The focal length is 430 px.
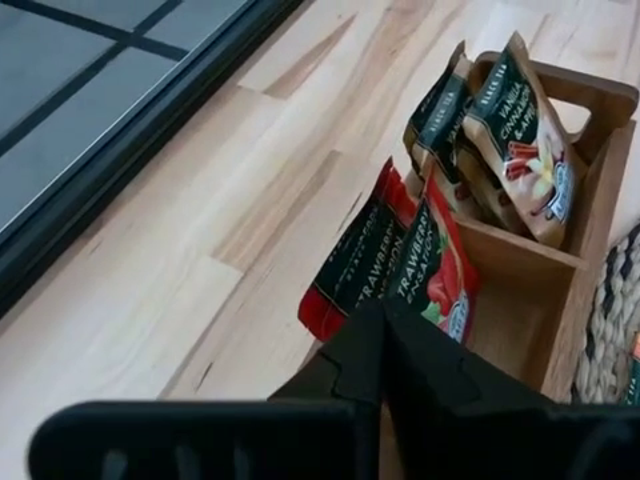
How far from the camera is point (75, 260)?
232 mm

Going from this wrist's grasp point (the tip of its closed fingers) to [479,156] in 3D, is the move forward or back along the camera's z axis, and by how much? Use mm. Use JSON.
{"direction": "forward", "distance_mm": 43}

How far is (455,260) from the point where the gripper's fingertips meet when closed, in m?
0.059

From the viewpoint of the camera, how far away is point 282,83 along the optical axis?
0.958 feet

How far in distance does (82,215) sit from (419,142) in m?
0.183

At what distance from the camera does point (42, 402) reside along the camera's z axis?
0.194 m

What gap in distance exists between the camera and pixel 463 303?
0.159 metres

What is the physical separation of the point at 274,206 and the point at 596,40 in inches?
9.67

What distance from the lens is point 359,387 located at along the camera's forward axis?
62 millimetres

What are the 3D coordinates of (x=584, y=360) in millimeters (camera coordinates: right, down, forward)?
(110, 50, 173)

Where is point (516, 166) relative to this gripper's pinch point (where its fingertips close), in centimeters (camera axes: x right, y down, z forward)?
(5.8, -4.8, 5.1)

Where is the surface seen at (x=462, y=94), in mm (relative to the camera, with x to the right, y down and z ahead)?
(59, -61, 178)

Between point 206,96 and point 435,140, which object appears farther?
point 206,96

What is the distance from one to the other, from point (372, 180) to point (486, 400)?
192 millimetres

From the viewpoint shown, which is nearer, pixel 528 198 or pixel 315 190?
pixel 528 198

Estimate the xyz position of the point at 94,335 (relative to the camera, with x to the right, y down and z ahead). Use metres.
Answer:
(-0.107, 0.045, 0.209)

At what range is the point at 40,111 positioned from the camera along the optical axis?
1590mm

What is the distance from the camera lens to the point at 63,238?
0.232m

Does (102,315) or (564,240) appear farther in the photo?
(102,315)

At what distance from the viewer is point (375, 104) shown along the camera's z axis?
272 millimetres

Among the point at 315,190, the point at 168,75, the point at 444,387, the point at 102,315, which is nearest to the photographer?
the point at 444,387

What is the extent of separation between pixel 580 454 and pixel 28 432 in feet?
0.724

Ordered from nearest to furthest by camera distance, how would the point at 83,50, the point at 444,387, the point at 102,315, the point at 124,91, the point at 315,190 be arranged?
the point at 444,387 < the point at 102,315 < the point at 315,190 < the point at 124,91 < the point at 83,50

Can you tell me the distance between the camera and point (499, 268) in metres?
0.172

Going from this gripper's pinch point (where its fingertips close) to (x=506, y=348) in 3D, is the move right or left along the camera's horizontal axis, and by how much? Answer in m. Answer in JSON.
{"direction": "right", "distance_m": 0.062}

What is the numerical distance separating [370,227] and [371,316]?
5.2cm

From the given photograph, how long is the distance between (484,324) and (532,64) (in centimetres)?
11.4
